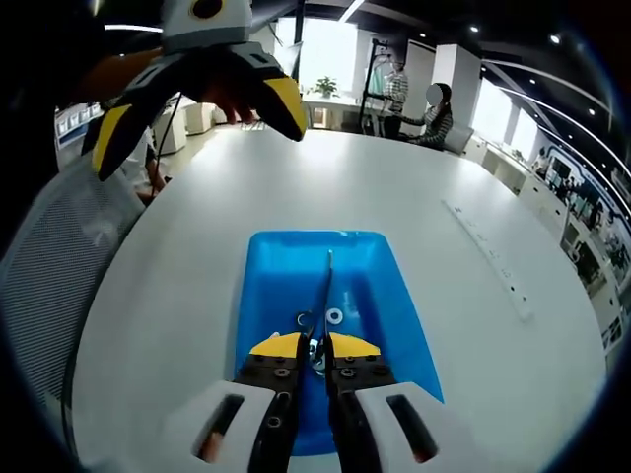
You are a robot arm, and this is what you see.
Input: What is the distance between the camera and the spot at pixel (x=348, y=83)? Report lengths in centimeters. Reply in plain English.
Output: Seen from the camera, the spot at pixel (x=348, y=83) lies at a depth of 276.8cm.
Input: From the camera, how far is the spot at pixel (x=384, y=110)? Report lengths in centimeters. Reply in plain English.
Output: The spot at pixel (x=384, y=110) lies at roughly 178.8cm from the camera.
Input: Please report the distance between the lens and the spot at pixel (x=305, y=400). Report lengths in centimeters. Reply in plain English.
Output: The camera sees the spot at pixel (x=305, y=400) at a depth of 12.2cm.
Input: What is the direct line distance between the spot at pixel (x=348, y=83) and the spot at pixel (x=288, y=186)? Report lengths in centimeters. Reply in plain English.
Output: A string stretched from the spot at pixel (x=348, y=83) to the spot at pixel (x=288, y=186) would measure 359.4cm.
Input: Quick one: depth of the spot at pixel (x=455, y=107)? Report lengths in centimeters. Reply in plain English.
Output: From where the picture was taken, the spot at pixel (x=455, y=107) is about 271.2cm away.
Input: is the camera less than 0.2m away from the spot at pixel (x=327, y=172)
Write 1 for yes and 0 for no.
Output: 0
